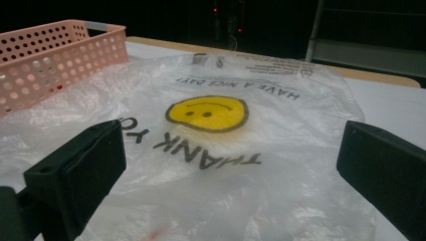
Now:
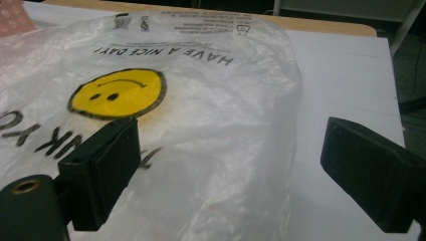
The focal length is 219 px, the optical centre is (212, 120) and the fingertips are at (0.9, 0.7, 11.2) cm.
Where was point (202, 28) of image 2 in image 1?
[270, 70]
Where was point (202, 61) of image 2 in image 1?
[274, 95]
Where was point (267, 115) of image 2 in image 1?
[335, 140]
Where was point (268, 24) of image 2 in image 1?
[329, 71]
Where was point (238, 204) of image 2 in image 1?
[325, 200]
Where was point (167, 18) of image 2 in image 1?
[240, 60]
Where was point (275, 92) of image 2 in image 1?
[340, 123]
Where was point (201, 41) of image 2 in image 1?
[270, 79]
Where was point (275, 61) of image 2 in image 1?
[338, 100]
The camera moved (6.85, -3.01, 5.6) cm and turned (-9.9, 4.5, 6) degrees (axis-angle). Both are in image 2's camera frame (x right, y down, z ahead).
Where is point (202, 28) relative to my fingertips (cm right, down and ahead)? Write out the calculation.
Match in image 1: (270, 70)
Lens distortion: small
Corrected for the turn = (270, 70) rotated by (9.9, -4.5, -6) degrees = (247, 24)
Shift in x = 247 - 202 = 45 px
Pixels from centre = 247 - 212 = 35 px
Depth = (focal length * move right - pixels from centre * move ahead) / shift = (219 * 6.85 - 35 * 5.6) / 45 = (1500.15 - 196) / 45 = 1304.15 / 45 = 29.0 cm
Right of the camera = (x - centre x) * depth / focal length = (202 - 212) * 29.0 / 219 = -1.3 cm
Down from the camera = (y - centre y) * depth / focal length = (28 - 120) * 29.0 / 219 = -12.2 cm
Offset = (right, down, depth) - fingertips = (-1.3, -12.2, 29.0) - (0.9, 0.7, 11.2) = (-2.2, -12.9, 17.8) cm
Would closing now pinch that exact spot? no
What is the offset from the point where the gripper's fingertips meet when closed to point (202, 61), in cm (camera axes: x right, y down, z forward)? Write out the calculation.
Match in image 1: (274, 95)
Lens distortion: small
Corrected for the turn = (274, 95) rotated by (9.9, -4.5, -6) degrees = (253, 51)
Shift in x = 253 - 202 = 51 px
Pixels from centre = 253 - 212 = 41 px
Depth = (focal length * move right - pixels from centre * move ahead) / shift = (219 * 6.85 - 41 * 5.6) / 51 = (1500.15 - 229.6) / 51 = 1270.55 / 51 = 24.9 cm
Right of the camera = (x - centre x) * depth / focal length = (202 - 212) * 24.9 / 219 = -1.1 cm
Down from the camera = (y - centre y) * depth / focal length = (61 - 120) * 24.9 / 219 = -6.7 cm
Offset = (right, down, depth) - fingertips = (-1.1, -6.7, 24.9) - (0.9, 0.7, 11.2) = (-2.0, -7.4, 13.7) cm
Would closing now pinch that exact spot? no
